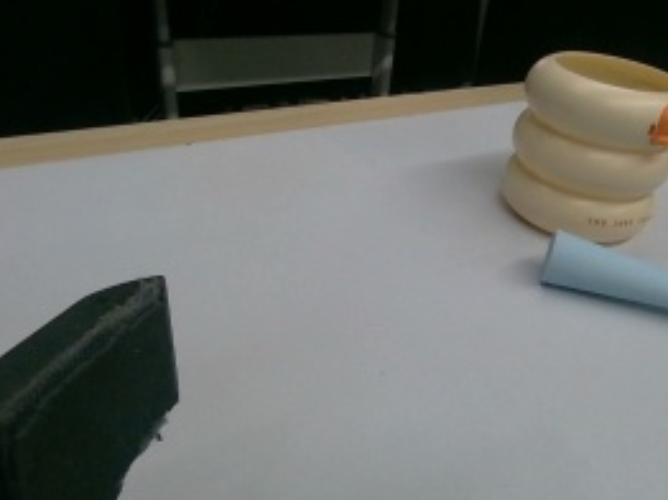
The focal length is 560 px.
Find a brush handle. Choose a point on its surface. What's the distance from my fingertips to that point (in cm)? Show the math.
Where the fingertips would meet: pixel (442, 296), depth ≈ 11.4 cm
Brush handle: pixel (585, 266), depth ≈ 30.2 cm
Ahead = object depth - fingertip depth = 30.2 - 11.4 = 18.8 cm
Right of the fingertips ≈ 9.4 cm
Down from the fingertips ≈ -0.4 cm
Distance = √(ahead² + right² + down²) = √(18.8² + 9.4² + (-0.4)²) = 21.0 cm
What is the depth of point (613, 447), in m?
0.229
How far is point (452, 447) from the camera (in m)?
0.219
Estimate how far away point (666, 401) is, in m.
0.256
